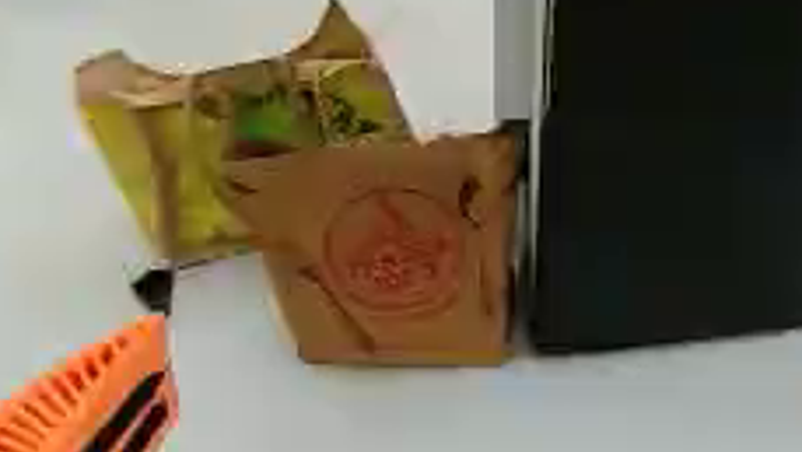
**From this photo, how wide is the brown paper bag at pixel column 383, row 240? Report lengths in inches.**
12.4 inches.

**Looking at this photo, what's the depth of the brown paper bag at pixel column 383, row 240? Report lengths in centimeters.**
106.1 centimeters.

